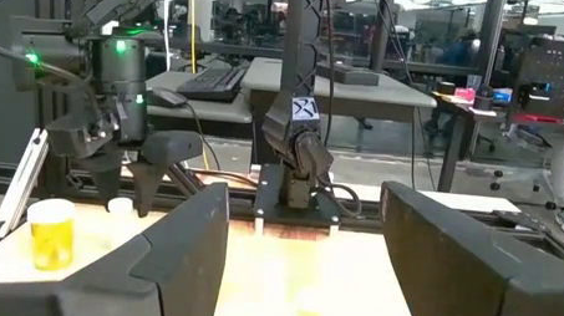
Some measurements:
Q1. Is the yellow-bodied bottle left or right of the gripper, and by how much?
A1. For the yellow-bodied bottle: 24.5 cm left.

Q2. How far must the end effector move forward until its tips are level with the yellow-bodied bottle?
A2. About 25.8 cm.

Q3. Check the wrist cam and decide if the hand goes up or down to aim at the yellow-bodied bottle.
A3. Down in the wrist-cam view.

